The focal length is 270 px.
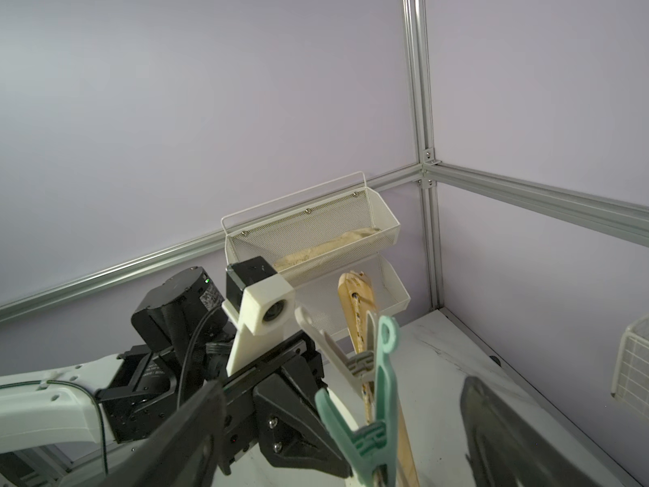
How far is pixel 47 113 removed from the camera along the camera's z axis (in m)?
0.454

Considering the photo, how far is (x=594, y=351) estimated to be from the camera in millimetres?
399

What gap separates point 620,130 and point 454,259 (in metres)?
0.419

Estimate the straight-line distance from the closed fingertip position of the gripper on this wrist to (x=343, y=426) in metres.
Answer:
0.044

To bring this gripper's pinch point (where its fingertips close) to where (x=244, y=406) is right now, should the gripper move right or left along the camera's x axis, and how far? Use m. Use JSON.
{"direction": "left", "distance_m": 0.063}

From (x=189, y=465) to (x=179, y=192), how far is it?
54.1 cm

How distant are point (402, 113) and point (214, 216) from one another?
1.497 feet

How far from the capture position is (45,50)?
1.403 ft

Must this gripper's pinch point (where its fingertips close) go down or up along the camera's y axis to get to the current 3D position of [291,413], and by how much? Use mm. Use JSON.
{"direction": "down", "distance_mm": 60}

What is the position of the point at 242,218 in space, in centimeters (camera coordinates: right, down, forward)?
(-17.1, -5.0, 58.4)

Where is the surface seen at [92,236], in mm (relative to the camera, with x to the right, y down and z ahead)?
(-430, -12, 532)

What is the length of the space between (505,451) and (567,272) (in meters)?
0.463

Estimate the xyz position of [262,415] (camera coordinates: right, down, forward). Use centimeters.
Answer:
(-4.5, 11.7, 20.5)

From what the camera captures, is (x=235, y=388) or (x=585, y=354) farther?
(x=585, y=354)

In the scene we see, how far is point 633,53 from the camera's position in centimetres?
25.6

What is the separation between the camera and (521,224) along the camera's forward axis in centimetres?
45.0

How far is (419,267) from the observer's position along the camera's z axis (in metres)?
0.764

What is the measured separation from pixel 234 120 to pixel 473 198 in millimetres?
493

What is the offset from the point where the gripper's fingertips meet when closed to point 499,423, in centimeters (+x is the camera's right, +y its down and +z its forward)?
(4.1, -0.4, -2.5)

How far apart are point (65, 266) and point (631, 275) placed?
2.931 ft

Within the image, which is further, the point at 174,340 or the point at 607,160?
the point at 607,160

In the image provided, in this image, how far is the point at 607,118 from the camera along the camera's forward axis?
29.4cm

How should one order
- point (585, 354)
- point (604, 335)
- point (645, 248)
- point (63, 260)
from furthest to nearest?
point (63, 260), point (585, 354), point (604, 335), point (645, 248)

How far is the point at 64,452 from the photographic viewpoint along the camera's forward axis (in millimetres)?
683

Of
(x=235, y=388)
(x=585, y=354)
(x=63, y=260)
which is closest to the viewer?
(x=235, y=388)

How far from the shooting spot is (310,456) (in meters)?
0.196
